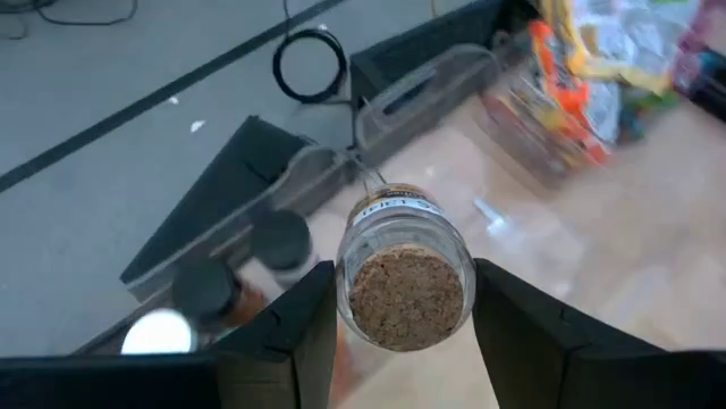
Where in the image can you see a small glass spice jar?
(404, 276)

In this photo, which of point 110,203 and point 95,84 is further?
point 95,84

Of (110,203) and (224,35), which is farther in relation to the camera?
(224,35)

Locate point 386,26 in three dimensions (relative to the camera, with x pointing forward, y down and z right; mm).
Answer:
(1696, -840, 94)

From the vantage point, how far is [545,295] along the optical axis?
3.14 inches

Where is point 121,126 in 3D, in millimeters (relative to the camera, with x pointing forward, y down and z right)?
(1452, -325, -973)

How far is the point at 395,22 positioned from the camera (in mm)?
1706

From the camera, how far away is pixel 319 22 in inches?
67.11

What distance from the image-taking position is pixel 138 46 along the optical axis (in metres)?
1.617

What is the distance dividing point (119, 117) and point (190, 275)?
1.555 meters

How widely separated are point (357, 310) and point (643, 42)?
1.374 feet

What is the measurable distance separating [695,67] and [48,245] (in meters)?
1.708

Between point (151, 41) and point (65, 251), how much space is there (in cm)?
97.5

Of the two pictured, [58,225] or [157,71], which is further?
[157,71]

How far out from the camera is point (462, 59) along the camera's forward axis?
0.376 meters

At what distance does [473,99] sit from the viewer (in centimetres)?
44.8

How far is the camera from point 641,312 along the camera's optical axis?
36.2 centimetres

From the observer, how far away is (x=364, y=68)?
2.674ft
